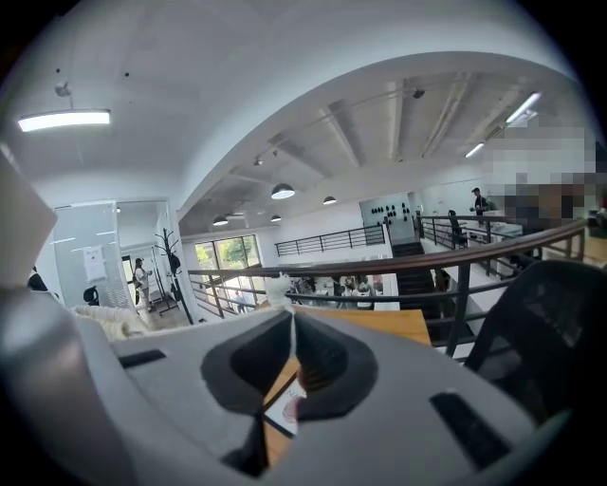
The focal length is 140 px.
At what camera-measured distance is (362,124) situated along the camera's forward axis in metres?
3.01

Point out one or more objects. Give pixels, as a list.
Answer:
- dark curved railing (475, 251)

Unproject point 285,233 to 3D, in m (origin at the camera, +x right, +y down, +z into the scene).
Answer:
(-0.589, -0.526, 8.486)

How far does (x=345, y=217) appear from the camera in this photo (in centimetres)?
673.1

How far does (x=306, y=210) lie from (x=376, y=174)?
3798 mm

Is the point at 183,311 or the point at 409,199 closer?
the point at 183,311

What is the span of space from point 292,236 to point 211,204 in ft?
15.03

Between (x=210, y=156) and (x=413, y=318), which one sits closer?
(x=413, y=318)

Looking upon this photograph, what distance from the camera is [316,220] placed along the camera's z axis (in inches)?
293.99

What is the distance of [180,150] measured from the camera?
2.09 m

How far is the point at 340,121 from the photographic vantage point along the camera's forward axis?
2.83 meters

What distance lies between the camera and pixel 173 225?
2.10 metres

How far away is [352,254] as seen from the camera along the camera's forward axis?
256.34 inches

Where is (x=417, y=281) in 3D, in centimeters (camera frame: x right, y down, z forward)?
(400.2, 126.9, 378.2)

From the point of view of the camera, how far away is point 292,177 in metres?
5.39

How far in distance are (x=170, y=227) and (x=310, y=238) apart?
6415mm

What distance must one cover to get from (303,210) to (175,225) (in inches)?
241.30

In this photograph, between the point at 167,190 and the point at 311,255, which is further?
the point at 311,255
